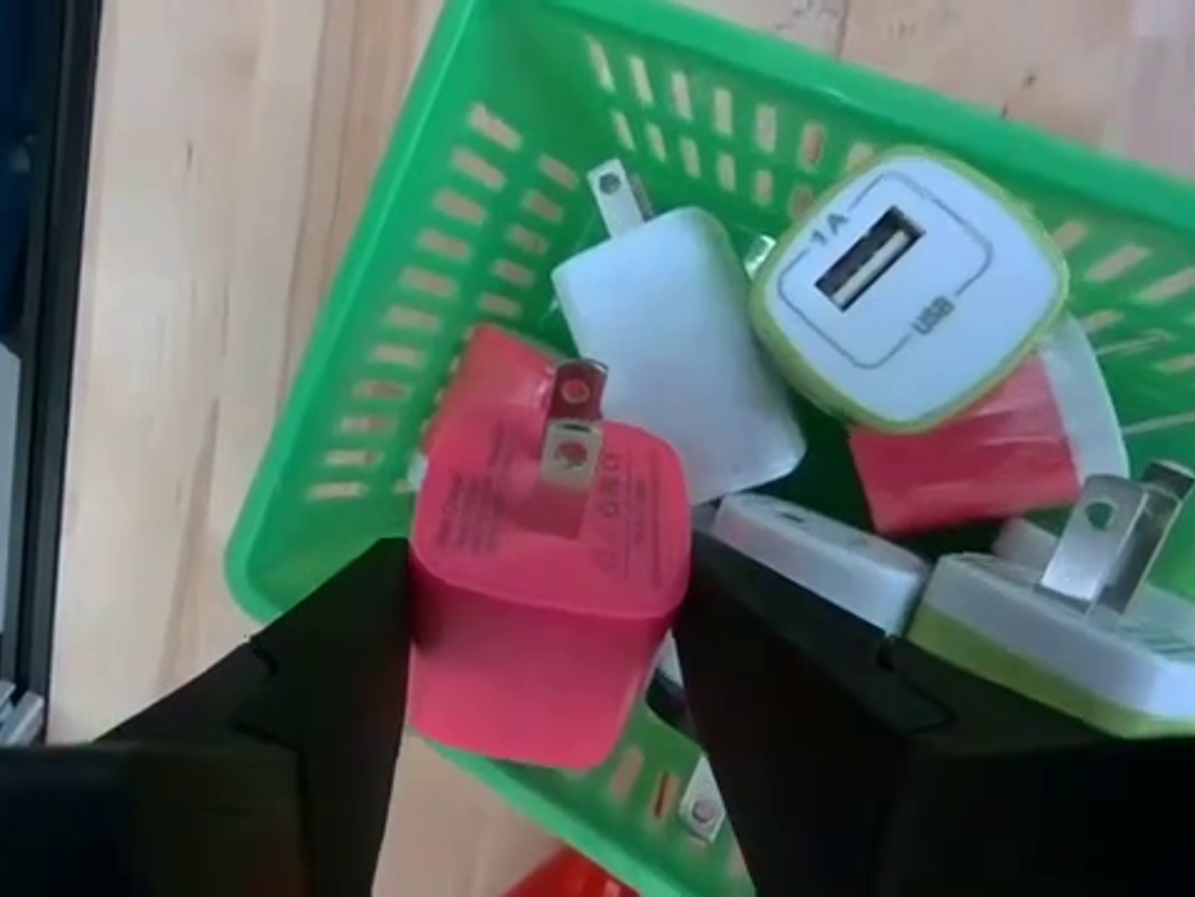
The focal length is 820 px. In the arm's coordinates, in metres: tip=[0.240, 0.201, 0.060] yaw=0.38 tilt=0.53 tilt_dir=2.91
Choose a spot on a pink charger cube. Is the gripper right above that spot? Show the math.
Pink charger cube: pixel (546, 561)
Spot straight below the gripper: (563, 581)
Gap right in the picture ≈ 0.003 m
Gap up in the picture ≈ 0.005 m
Picture right, in the arm's axes = (cos(yaw), sin(yaw)) = (cos(0.38), sin(0.38)) = (0.929, 0.371)
Picture up, in the arm's axes = (-sin(yaw), cos(yaw)) = (-0.371, 0.929)
Move = gap right × picture right + gap up × picture up = 0.003 × (0.929, 0.371) + 0.005 × (-0.371, 0.929) = (0.001, 0.006) m
Goal = tip + move = (0.240, 0.201) + (0.001, 0.006) = (0.241, 0.207) m
Length of the move = √(0.001² + 0.006²) = 0.006 m
Lined up (within 0.02 m)? 0.006 < 0.02, so yes
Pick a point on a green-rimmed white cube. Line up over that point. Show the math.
Green-rimmed white cube: pixel (912, 262)
Spot straight below the gripper: (563, 581)
Gap right in the picture ≈ 0.041 m
Gap up in the picture ≈ 0.043 m
Picture right, in the arm's axes = (cos(yaw), sin(yaw)) = (cos(0.38), sin(0.38)) = (0.929, 0.371)
Picture up, in the arm's axes = (-sin(yaw), cos(yaw)) = (-0.371, 0.929)
Move = gap right × picture right + gap up × picture up = 0.041 × (0.929, 0.371) + 0.043 × (-0.371, 0.929) = (0.022, 0.055) m
Goal = tip + move = (0.240, 0.201) + (0.022, 0.055) = (0.262, 0.256) m
Length of the move = √(0.022² + 0.055²) = 0.059 m
Already lined up (within 0.02 m)? 0.059 ≥ 0.02, so no
